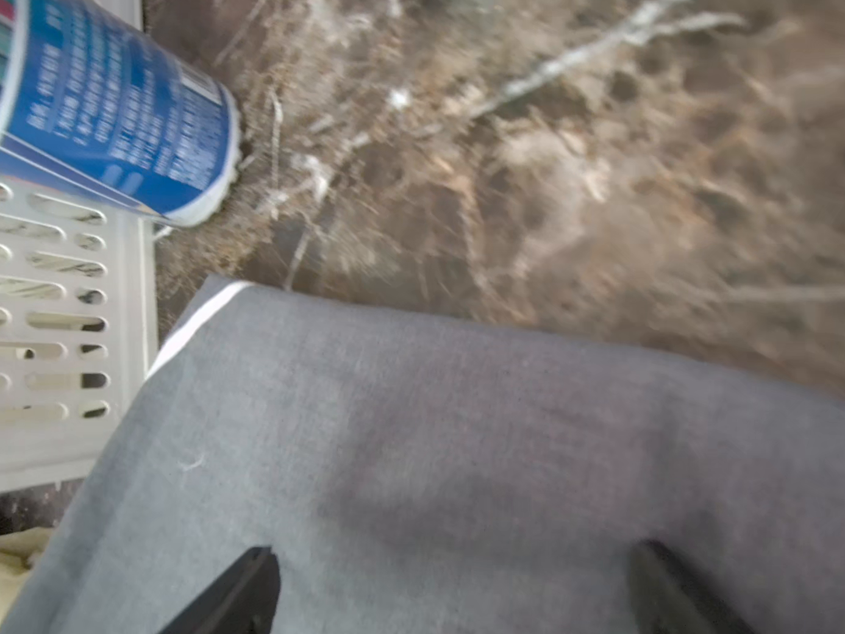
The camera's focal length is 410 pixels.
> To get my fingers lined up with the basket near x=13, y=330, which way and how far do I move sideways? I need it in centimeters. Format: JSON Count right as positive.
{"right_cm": -17.6}
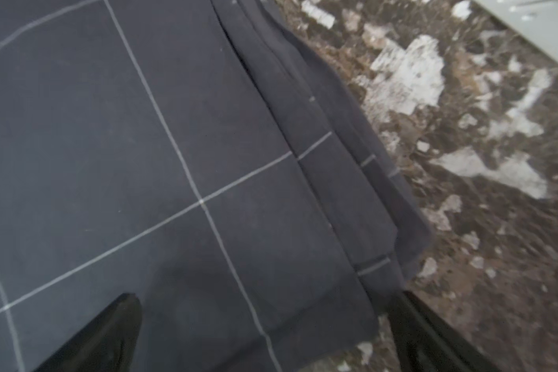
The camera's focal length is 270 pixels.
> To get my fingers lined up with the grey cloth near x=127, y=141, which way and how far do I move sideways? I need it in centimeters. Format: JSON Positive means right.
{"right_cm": -5.6}
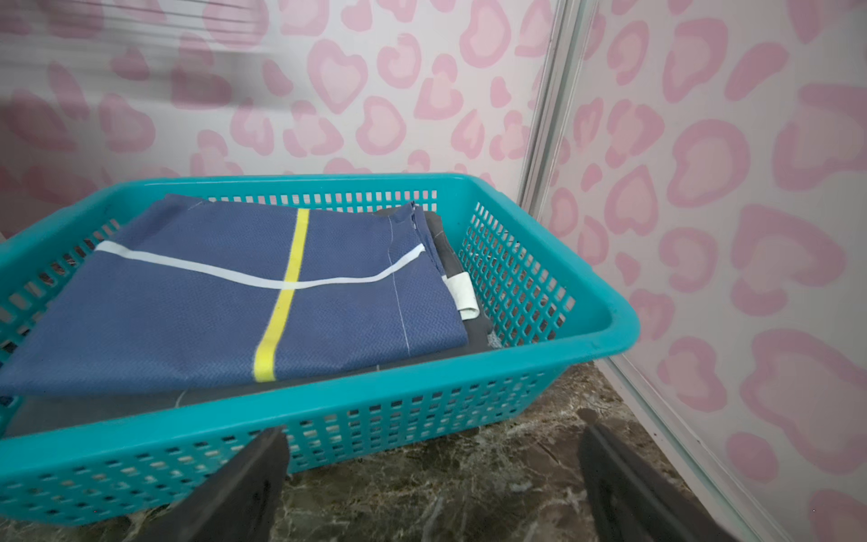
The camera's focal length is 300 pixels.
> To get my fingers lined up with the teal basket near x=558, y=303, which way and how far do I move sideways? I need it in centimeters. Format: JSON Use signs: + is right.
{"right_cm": 8.9}
